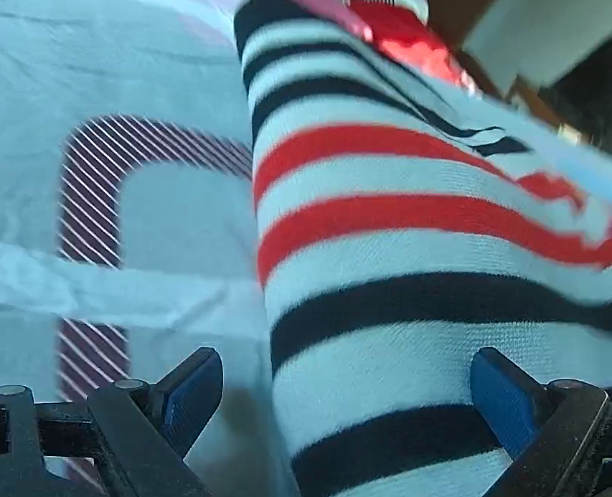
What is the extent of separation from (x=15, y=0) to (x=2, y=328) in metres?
0.19

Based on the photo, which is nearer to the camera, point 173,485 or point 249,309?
point 173,485

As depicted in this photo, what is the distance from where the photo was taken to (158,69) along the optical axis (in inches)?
9.91

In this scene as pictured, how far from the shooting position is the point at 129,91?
0.23m

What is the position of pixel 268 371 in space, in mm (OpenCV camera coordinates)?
(-12, 40, 173)

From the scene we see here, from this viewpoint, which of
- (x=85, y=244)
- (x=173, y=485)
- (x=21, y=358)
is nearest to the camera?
(x=173, y=485)

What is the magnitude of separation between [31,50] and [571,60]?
3.17 meters

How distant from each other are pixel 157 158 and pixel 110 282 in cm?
6.6

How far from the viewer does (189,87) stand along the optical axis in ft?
0.83

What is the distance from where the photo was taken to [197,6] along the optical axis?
32.1cm

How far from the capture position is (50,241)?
163mm

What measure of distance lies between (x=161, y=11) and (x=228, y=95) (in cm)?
8.5

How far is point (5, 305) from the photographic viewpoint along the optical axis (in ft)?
0.46

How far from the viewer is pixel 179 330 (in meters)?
0.17

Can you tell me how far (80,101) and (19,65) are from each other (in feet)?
0.12

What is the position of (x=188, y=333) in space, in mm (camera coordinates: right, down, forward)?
(-38, 27, 168)

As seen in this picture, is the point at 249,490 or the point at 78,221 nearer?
the point at 249,490

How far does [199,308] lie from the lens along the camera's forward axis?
177mm

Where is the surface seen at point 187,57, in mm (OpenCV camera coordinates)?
(-65, -102, 273)

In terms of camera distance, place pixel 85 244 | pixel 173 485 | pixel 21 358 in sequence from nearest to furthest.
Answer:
pixel 173 485, pixel 21 358, pixel 85 244

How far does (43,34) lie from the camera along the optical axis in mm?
225

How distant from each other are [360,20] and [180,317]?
121.3 cm
